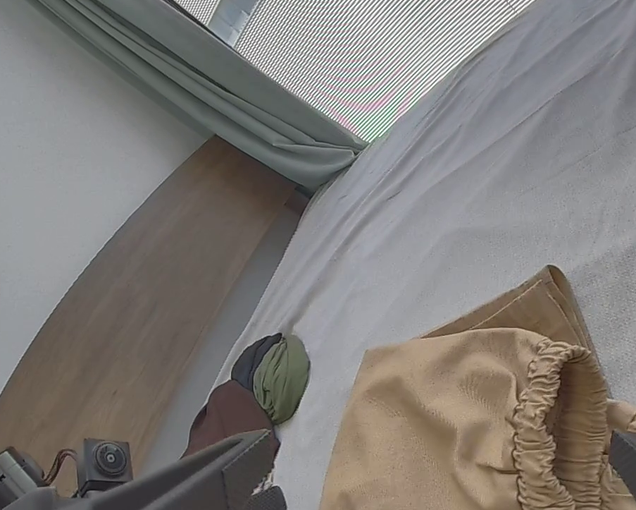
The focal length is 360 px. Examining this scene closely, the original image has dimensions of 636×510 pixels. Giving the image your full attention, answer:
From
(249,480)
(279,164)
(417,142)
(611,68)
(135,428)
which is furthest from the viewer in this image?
(279,164)

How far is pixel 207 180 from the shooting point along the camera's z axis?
4.464ft

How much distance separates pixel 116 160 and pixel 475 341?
137.8cm

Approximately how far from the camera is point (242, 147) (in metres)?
1.364

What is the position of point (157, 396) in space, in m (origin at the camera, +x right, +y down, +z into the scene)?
(-0.446, 0.366, 0.960)

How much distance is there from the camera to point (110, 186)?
3.950 ft

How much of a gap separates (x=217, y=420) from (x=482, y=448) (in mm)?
519

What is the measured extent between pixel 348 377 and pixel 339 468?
0.505ft

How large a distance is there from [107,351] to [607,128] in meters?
1.151

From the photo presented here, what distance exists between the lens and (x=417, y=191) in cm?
56.4

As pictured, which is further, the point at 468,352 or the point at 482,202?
the point at 482,202

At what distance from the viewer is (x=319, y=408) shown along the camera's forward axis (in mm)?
427

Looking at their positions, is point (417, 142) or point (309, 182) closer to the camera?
point (417, 142)

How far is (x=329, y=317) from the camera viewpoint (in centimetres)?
56.2

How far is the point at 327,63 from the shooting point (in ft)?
3.941

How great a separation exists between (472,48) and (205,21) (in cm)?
98.0

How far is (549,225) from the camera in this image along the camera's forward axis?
9.78 inches

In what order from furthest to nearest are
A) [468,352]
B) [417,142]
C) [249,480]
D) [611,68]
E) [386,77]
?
[386,77], [417,142], [611,68], [468,352], [249,480]

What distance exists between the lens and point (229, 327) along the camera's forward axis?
115.4 centimetres

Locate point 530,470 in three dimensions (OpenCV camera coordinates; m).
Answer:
(0.080, 0.090, 0.117)

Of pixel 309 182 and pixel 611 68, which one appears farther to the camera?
pixel 309 182

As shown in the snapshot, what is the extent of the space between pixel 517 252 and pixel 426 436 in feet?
0.540

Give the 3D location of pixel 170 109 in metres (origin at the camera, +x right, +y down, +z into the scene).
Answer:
(-0.607, -0.556, 1.418)
